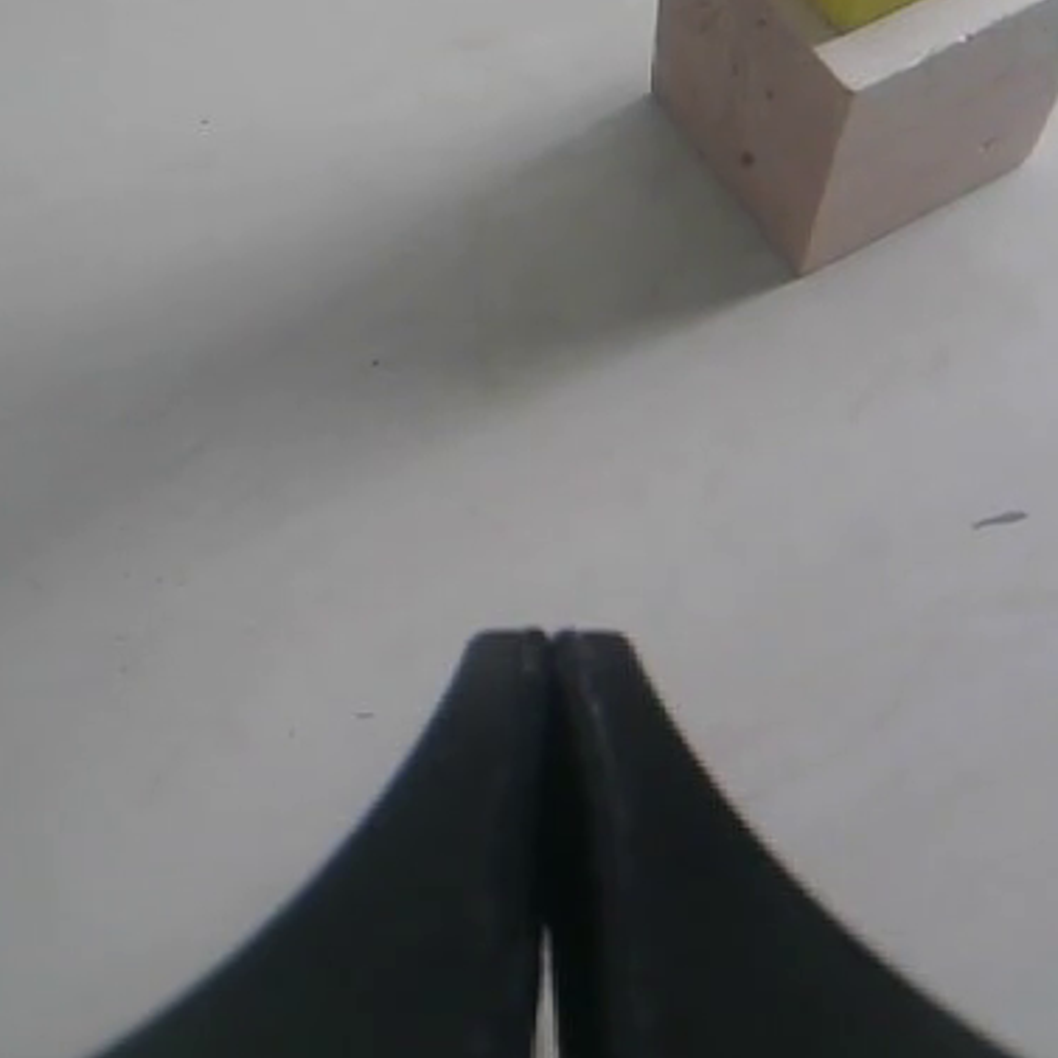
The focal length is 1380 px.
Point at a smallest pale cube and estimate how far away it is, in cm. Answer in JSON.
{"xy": [843, 136], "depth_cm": 32.8}
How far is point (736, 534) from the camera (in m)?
0.344
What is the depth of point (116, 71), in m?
0.420
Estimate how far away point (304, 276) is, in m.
0.383
